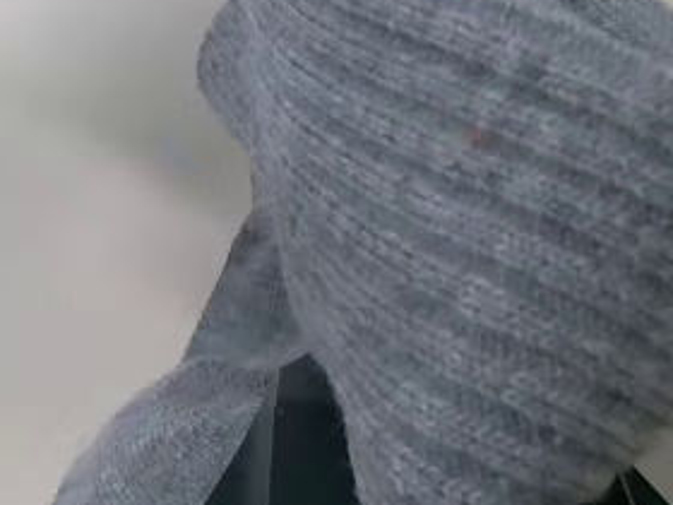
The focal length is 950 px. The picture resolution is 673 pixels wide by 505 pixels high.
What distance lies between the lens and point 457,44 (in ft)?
0.199

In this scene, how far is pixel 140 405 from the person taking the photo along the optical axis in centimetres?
10.9

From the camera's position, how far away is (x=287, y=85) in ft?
0.220

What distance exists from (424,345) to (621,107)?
0.062 ft

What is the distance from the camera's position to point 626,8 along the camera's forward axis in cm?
7.2

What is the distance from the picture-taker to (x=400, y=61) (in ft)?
0.203

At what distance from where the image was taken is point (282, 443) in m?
0.068

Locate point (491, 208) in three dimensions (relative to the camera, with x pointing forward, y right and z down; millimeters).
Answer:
(58, 9, -3)

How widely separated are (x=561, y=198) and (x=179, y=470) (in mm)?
57

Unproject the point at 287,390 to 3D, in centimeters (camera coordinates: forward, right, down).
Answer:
(7.8, -0.4, 1.2)

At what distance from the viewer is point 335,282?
0.064 metres

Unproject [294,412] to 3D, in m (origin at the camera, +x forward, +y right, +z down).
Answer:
(0.072, -0.003, 0.012)

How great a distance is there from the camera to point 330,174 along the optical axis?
0.064 metres

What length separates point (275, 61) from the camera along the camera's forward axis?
0.068 m
